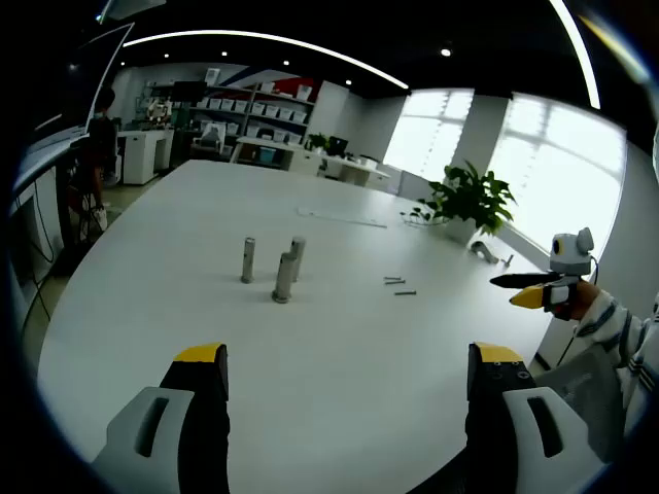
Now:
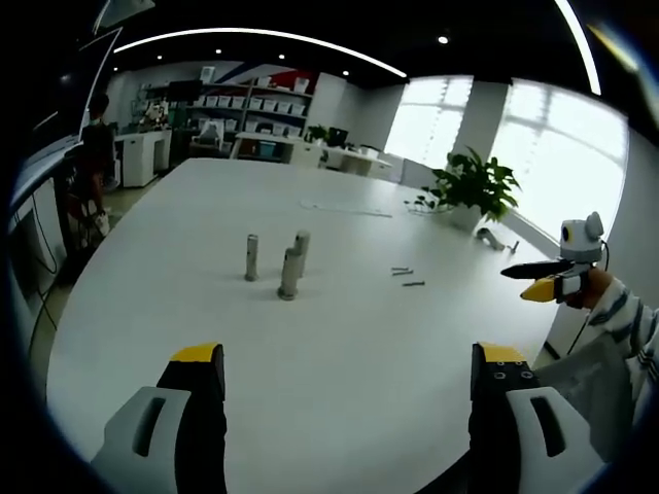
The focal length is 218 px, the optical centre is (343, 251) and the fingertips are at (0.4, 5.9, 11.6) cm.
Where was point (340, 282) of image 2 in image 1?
[334, 288]
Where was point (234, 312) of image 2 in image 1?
[229, 312]
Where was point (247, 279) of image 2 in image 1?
[243, 281]
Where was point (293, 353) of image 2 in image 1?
[287, 353]
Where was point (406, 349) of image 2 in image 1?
[398, 354]
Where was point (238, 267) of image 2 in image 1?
[234, 269]
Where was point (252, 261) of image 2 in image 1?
[249, 264]
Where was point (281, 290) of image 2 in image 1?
[275, 293]
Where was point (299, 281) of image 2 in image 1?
[293, 285]
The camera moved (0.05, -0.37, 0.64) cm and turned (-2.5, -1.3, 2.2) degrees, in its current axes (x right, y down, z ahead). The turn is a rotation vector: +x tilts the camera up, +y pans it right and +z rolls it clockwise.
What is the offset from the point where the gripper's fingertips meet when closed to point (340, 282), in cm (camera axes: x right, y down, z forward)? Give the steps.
Match in image 1: (334, 288)
Lens distortion: small
With the camera's turn undone = (334, 288) rotated by (2.5, 1.3, -2.2) degrees = (340, 278)
Disparity in y = 278 - 282 = -4 px, too small to triangulate
Estimated depth ≈ 32.2 cm
Right of the camera = (x - centre x) · depth / focal length = (340 - 343) · 32.2 / 218 = -0.4 cm
Down from the camera = (y - centre y) · depth / focal length = (282 - 251) · 32.2 / 218 = 4.6 cm
Offset = (right, down, depth) - fingertips = (-0.4, 4.6, 32.2) - (0.4, 5.9, 11.6) = (-0.8, -1.3, 20.6) cm
Between the fingers? no
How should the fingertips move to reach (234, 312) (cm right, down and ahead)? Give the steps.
Match in image 1: (229, 312)
Lens distortion: too large to triangulate
Estimated depth ≈ 21.9 cm
Right of the camera ≈ -12.5 cm
Down from the camera ≈ 7.0 cm
Offset = (right, down, depth) - fingertips = (-12.5, 7.0, 21.9) - (0.4, 5.9, 11.6) = (-12.9, 1.1, 10.3) cm
Between the fingers? no
